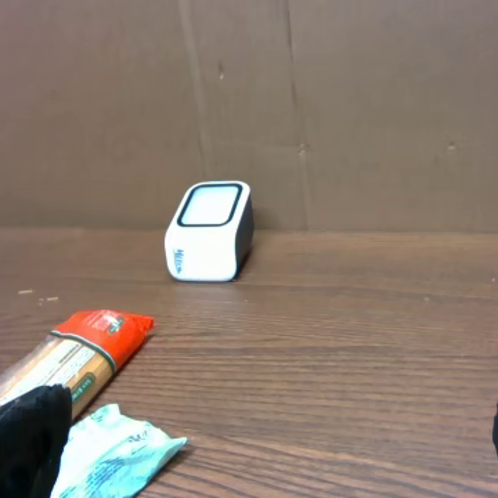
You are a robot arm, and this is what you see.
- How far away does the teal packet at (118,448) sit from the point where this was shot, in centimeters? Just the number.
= 29.2
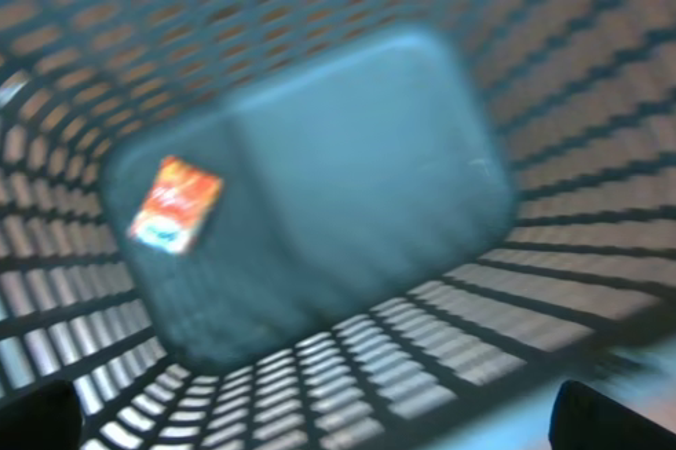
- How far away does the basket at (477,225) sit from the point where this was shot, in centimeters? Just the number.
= 42.6
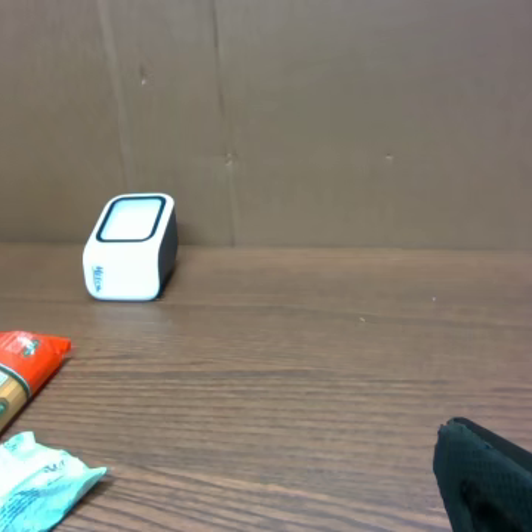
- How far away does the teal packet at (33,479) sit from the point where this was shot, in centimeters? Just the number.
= 29.2
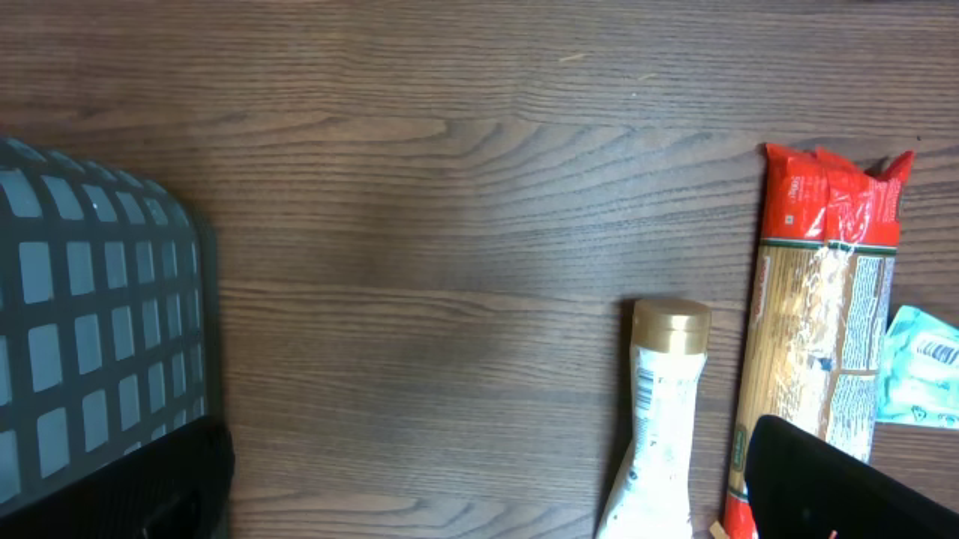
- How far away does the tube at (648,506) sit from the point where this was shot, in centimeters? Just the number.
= 32.2
